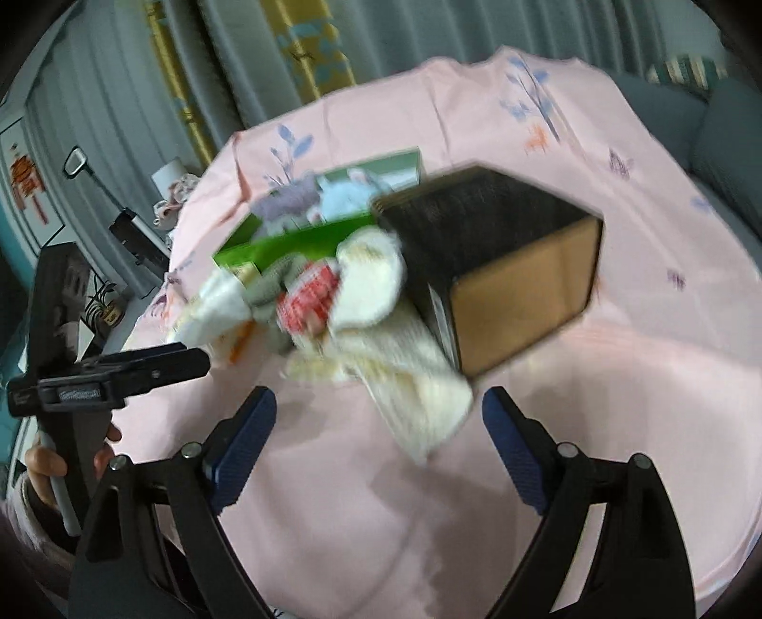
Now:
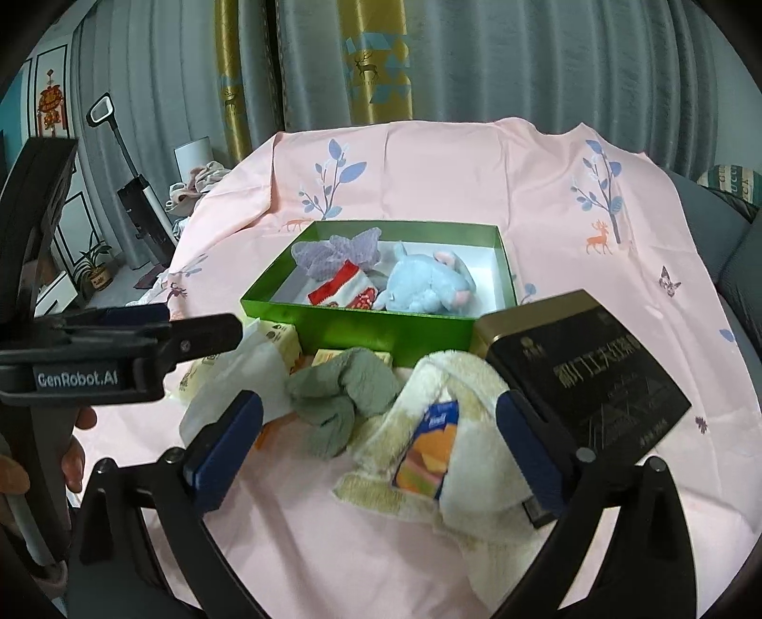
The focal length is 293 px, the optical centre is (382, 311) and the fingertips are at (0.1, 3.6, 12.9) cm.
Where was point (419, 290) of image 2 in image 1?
[342, 206]
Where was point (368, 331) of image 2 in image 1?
[307, 245]
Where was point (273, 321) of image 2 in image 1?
[237, 263]
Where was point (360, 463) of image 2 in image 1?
[301, 345]
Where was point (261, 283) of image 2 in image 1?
[229, 241]
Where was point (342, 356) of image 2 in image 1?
[279, 262]
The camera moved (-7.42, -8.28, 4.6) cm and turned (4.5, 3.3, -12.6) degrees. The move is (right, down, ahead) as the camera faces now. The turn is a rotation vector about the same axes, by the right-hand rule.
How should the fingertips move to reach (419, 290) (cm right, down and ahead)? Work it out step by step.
In image 1: (342, 206)
Lens distortion: small
Without the rotation = (342, 206) rotated by (-4.5, -3.3, 12.6) degrees = (347, 223)
Parallax in x = 347 - 419 = -72 px
Pixels from centre = 347 - 382 = -35 px
Depth = (focal length * move right - pixels from centre * move ahead) / parallax = (293 * (-7.42) - (-35) * 4.6) / (-72) = (-2174.06 - (-161)) / (-72) = -2013.06 / (-72) = 28.0 cm
Right of the camera = (x - centre x) * depth / focal length = (419 - 382) * 28.0 / 293 = 3.5 cm
Down from the camera = (y - centre y) * depth / focal length = (290 - 311) * 28.0 / 293 = -2.0 cm
Offset = (right, down, depth) - fingertips = (3.5, -2.0, 28.0) - (0.1, 3.6, 12.9) = (3.4, -5.6, 15.1) cm
Would closing now pinch that exact spot? no
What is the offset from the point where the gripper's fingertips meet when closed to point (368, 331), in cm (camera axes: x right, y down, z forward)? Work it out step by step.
In image 1: (307, 245)
Lens distortion: small
Without the rotation = (307, 245) rotated by (-4.5, -3.3, 12.6) degrees = (304, 251)
Parallax in y = 251 - 331 = -80 px
Pixels from centre = 251 - 311 = -60 px
Depth = (focal length * move down - pixels from centre * move ahead) / parallax = (293 * (-8.28) - (-60) * 4.6) / (-80) = (-2426.04 - (-276)) / (-80) = -2150.04 / (-80) = 26.9 cm
Right of the camera = (x - centre x) * depth / focal length = (368 - 382) * 26.9 / 293 = -1.3 cm
Down from the camera = (y - centre y) * depth / focal length = (331 - 311) * 26.9 / 293 = 1.8 cm
Offset = (right, down, depth) - fingertips = (-1.3, 1.8, 26.9) - (0.1, 3.6, 12.9) = (-1.4, -1.8, 14.0) cm
Would closing now pinch that exact spot? no
